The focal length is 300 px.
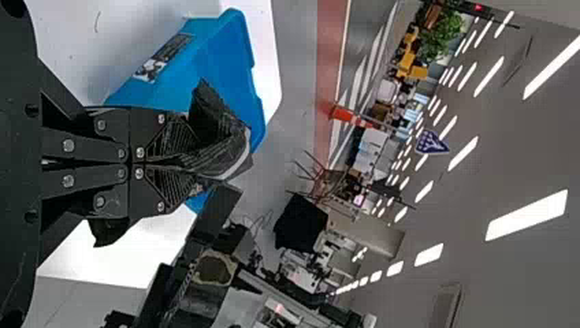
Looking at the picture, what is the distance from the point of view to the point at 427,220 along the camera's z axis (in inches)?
221.03

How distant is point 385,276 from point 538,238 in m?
4.044

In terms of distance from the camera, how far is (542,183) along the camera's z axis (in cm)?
299.8

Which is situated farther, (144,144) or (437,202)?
(437,202)

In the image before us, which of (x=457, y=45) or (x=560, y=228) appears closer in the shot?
(x=560, y=228)

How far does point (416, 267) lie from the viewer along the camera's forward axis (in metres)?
5.074

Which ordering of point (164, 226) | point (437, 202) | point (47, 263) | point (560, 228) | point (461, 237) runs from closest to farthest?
point (47, 263) < point (164, 226) < point (560, 228) < point (461, 237) < point (437, 202)

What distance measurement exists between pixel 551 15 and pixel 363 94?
16.255ft

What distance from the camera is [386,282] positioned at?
19.983 ft

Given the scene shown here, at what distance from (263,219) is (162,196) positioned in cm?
401.9

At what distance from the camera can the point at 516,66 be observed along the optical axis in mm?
5117

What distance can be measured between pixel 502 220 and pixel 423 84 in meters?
6.814

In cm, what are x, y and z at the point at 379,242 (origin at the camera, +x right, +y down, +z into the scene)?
(202.8, 181.6, 671.5)

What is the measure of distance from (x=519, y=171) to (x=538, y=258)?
1.334m

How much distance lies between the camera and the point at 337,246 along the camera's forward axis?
7.552 m

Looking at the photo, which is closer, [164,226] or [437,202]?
[164,226]

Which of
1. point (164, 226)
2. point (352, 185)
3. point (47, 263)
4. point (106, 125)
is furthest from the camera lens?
point (352, 185)

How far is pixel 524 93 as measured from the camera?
4338mm

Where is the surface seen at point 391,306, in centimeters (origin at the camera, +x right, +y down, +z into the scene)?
(181.0, 257.3, 524.3)

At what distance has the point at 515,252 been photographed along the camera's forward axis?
290.9cm

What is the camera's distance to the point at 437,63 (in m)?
9.068

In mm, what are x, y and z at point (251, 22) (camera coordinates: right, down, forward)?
(-75, -270, 566)

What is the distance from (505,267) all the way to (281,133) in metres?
2.688
